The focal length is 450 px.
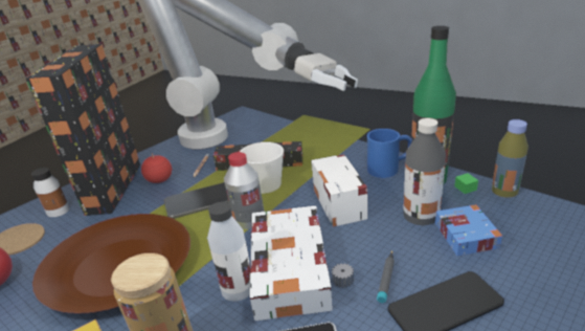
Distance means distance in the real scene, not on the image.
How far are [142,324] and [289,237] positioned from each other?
10.28 inches

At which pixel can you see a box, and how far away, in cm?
(339, 190), 78.3 cm

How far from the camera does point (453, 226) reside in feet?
2.399

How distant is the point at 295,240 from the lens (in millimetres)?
711

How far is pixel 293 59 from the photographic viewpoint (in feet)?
3.559

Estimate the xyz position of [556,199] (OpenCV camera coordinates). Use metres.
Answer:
(0.497, 0.064, 0.814)

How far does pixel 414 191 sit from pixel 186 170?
0.532 m

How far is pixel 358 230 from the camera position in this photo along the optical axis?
2.599ft

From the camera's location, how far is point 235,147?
1.035 m

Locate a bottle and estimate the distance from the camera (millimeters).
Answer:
(229, 252), 631 millimeters

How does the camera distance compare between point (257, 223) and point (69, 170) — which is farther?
point (69, 170)

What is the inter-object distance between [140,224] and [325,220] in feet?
1.112

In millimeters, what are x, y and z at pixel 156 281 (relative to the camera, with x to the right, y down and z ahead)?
(-154, 132, 521)

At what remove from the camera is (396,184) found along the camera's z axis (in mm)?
912

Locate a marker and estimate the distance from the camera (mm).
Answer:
(385,279), 661 mm

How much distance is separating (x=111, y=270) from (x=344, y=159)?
45.4 centimetres

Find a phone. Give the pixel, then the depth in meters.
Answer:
[195, 200], 0.915 meters

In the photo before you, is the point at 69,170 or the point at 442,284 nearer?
the point at 442,284

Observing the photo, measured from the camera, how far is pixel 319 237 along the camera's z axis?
2.335 feet

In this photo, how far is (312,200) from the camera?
2.923 feet
